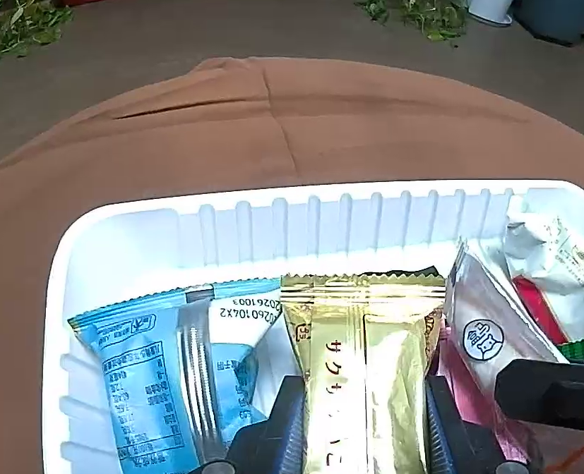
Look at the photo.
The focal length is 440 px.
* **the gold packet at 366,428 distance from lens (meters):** 0.106
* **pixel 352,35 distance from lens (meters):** 1.487
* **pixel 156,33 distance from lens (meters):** 1.412
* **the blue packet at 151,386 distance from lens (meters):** 0.155
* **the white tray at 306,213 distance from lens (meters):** 0.196
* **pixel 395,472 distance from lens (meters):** 0.097
